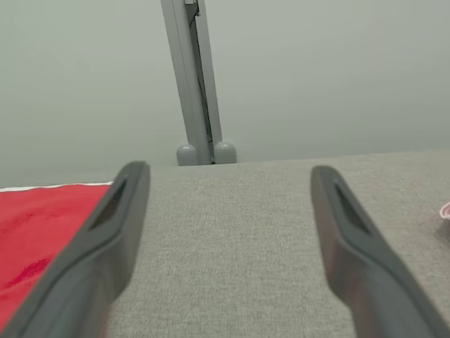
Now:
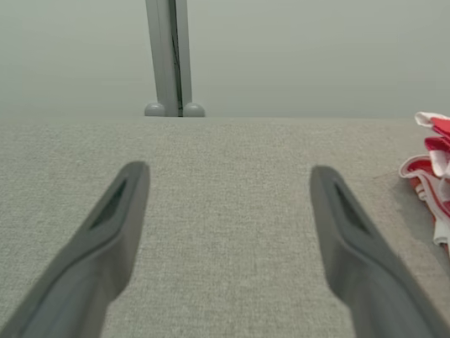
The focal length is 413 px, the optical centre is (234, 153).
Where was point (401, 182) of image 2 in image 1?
[449, 226]
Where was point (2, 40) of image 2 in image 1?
[36, 97]
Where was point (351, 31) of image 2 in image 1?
[377, 57]
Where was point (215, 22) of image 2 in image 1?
[239, 61]
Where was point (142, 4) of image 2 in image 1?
[167, 51]
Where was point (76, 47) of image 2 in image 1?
[107, 97]
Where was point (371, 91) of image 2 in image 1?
[403, 114]
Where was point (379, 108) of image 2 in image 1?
[414, 131]
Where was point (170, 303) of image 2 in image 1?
out of view
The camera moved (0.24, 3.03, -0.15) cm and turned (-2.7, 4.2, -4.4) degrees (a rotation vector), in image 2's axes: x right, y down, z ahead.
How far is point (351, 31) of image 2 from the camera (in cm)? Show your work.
Same point in image 1: (377, 57)
Lens distortion: small
With the camera's turn undone = (377, 57) rotated by (2.7, -4.2, 4.4) degrees = (353, 49)
Disparity in y = 49 - 31 = 18 px
Pixels from centre = 49 - 153 = -104 px
Depth = (focal length × move down - pixels from centre × move ahead) / disparity = (413 × 3.03 - (-104) × (-0.15)) / 18 = (1251.39 - 15.6) / 18 = 1235.79 / 18 = 68.7 cm
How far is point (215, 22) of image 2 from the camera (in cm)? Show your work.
Same point in image 1: (239, 61)
Lens distortion: small
With the camera's turn undone = (239, 61) rotated by (2.7, -4.2, 4.4) degrees = (216, 40)
Disparity in y = 40 - 22 = 18 px
Pixels from centre = 40 - 153 = -113 px
Depth = (focal length × move down - pixels from centre × move ahead) / disparity = (413 × 3.03 - (-113) × (-0.15)) / 18 = (1251.39 - 16.95) / 18 = 1234.44 / 18 = 68.6 cm
